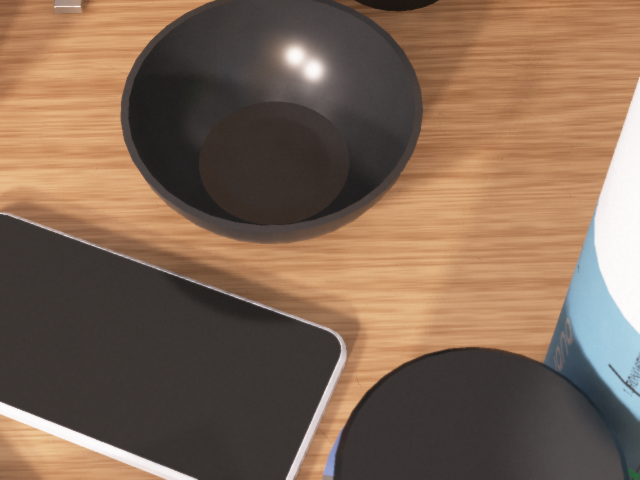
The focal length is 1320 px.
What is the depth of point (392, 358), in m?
0.502
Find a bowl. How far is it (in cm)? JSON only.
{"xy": [271, 117], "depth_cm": 55.6}
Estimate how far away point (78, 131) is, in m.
0.557
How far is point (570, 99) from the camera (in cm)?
56.7
